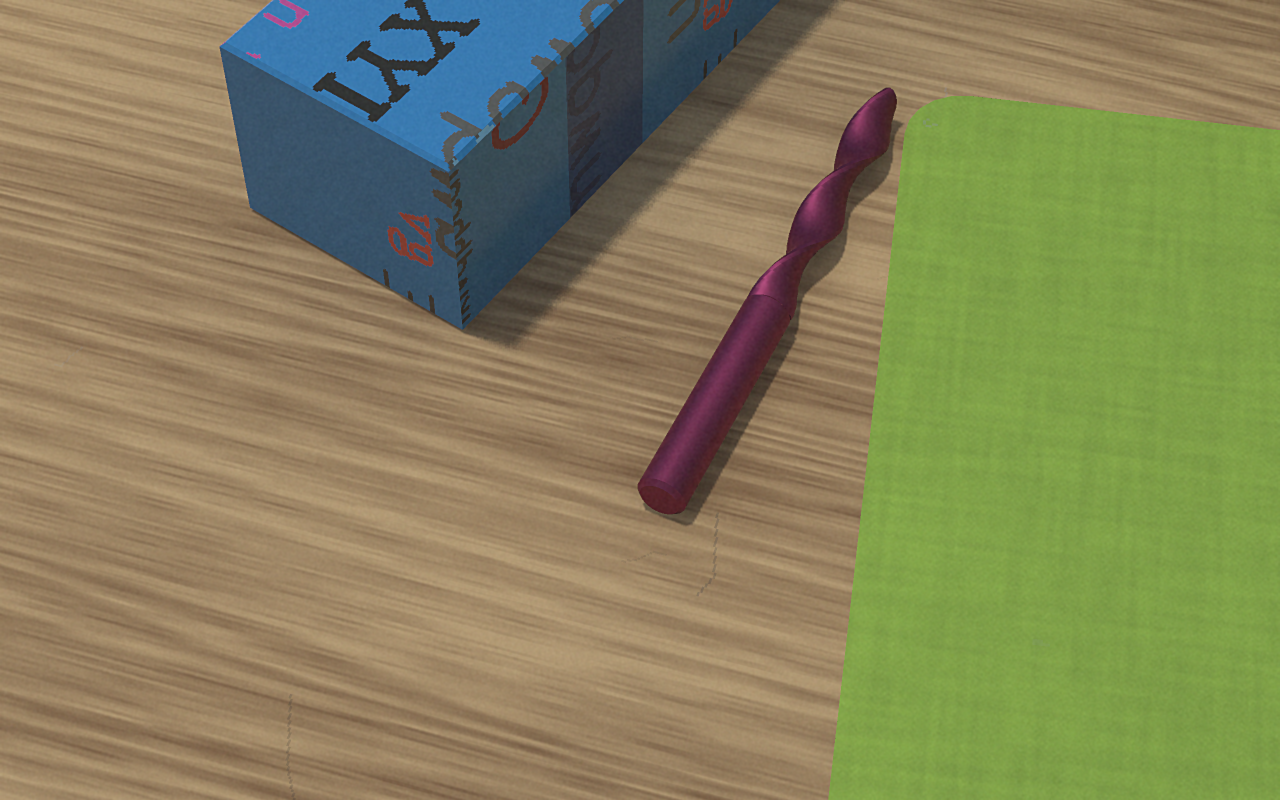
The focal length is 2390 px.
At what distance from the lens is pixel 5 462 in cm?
38.8

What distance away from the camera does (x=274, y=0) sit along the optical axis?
0.393 m

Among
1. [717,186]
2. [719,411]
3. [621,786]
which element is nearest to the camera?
[621,786]

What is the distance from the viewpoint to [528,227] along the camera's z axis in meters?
0.406

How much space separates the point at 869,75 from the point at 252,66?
0.119 meters

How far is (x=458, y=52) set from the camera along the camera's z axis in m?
0.386

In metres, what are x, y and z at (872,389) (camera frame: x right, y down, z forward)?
(0.039, -0.002, 0.397)

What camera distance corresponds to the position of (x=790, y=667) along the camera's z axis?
1.198 feet

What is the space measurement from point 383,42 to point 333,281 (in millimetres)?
46

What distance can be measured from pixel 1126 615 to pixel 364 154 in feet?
0.462

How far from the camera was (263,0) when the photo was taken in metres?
0.452

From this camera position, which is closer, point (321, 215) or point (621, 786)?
point (621, 786)

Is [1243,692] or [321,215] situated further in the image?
[321,215]

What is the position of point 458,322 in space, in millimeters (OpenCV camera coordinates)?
(-31, -13, 403)

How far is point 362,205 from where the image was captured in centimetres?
39.5

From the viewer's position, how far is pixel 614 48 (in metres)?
0.401

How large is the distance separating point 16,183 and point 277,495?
85 millimetres

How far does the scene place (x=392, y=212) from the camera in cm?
39.1

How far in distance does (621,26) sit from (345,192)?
0.176 feet

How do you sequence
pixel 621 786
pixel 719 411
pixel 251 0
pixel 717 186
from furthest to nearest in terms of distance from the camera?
pixel 251 0
pixel 717 186
pixel 719 411
pixel 621 786

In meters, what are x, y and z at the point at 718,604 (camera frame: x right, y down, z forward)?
(0.012, 0.032, 0.372)

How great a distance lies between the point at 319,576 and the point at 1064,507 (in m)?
0.119
